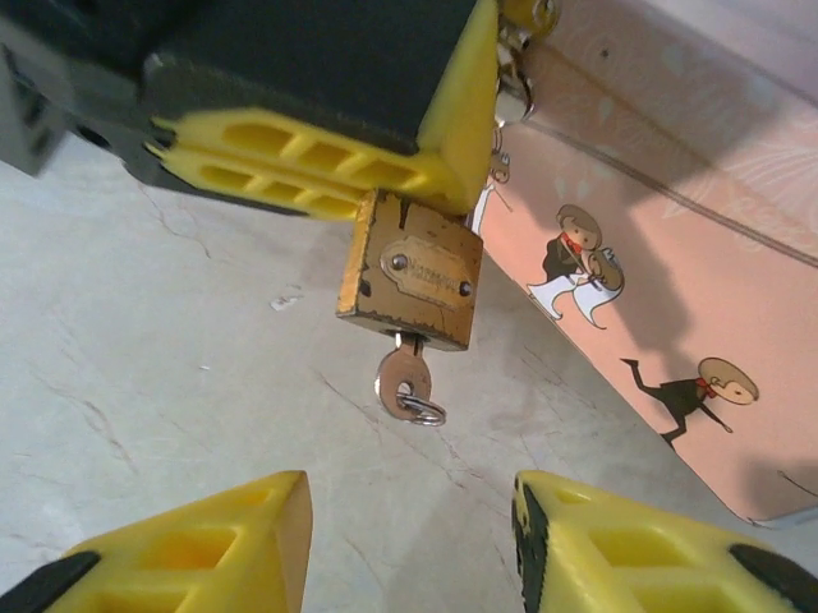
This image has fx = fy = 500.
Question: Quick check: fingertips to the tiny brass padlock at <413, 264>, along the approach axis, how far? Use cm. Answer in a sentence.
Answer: To be level with the tiny brass padlock at <413, 264>, the gripper must still advance 1.9 cm.

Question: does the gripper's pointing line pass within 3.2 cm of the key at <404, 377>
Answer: Yep.

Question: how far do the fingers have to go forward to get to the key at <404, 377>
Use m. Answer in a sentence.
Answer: Along the tool axis, the key at <404, 377> sits beyond the tool tip by 0.016 m.

